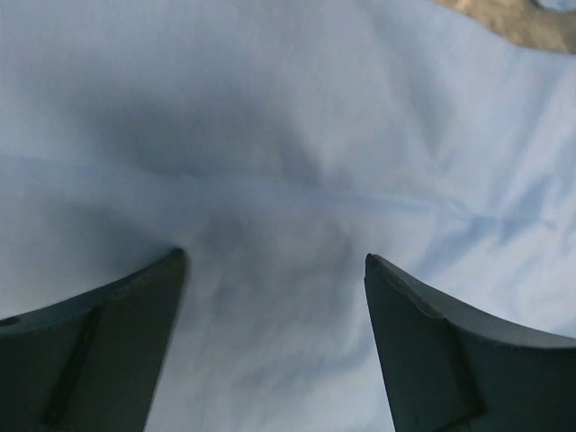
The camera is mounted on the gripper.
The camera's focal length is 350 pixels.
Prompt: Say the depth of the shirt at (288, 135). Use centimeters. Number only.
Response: 15.1

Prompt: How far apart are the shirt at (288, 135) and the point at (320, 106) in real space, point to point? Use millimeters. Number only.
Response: 19

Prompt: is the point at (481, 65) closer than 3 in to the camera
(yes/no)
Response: No.

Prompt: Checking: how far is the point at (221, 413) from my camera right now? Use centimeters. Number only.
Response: 19.7

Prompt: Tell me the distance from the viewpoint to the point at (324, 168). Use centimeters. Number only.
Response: 16.4

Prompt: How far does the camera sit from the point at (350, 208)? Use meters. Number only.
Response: 0.178

